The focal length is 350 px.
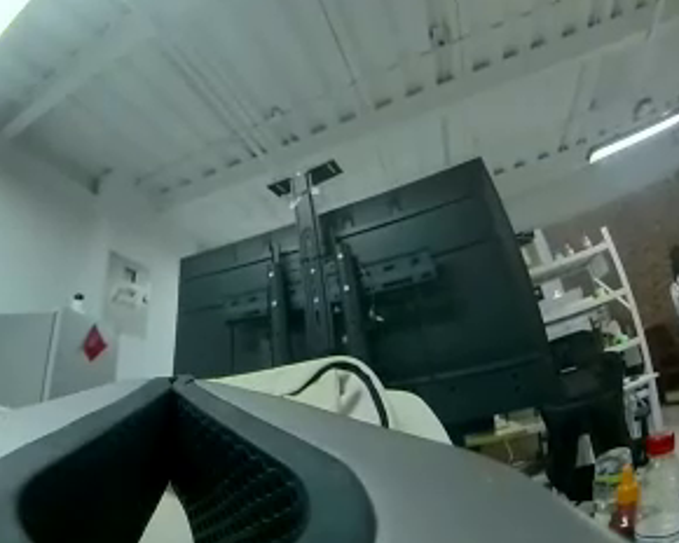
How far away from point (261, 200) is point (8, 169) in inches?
88.50

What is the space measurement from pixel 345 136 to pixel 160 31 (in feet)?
5.107

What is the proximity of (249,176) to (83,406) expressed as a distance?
9.280 ft

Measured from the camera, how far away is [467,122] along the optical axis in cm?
294.7

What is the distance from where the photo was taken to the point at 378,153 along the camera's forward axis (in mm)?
3039

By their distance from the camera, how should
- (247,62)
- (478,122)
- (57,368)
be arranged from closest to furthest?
(57,368) < (247,62) < (478,122)

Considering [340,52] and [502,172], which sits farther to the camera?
[502,172]

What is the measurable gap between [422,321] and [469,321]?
4.74 inches

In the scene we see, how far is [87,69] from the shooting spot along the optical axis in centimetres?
134.4

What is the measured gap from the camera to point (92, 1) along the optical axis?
1.171 metres

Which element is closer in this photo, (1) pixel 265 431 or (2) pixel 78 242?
(1) pixel 265 431

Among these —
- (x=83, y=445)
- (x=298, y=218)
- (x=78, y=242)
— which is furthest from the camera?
(x=78, y=242)

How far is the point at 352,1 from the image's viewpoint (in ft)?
5.621

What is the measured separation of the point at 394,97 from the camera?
8.235 feet

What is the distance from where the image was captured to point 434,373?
98.2cm

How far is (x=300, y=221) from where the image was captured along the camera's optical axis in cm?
115.7

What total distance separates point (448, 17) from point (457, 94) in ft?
1.901

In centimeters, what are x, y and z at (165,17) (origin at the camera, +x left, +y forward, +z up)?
(74.0, 128.7, 122.9)

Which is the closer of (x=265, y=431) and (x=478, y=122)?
(x=265, y=431)

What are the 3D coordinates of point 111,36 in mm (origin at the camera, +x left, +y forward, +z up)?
(1091, 1312, 1235)

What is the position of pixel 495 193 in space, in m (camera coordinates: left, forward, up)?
(-0.472, 1.108, 0.214)

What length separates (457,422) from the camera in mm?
930

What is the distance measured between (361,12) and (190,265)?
1701 millimetres
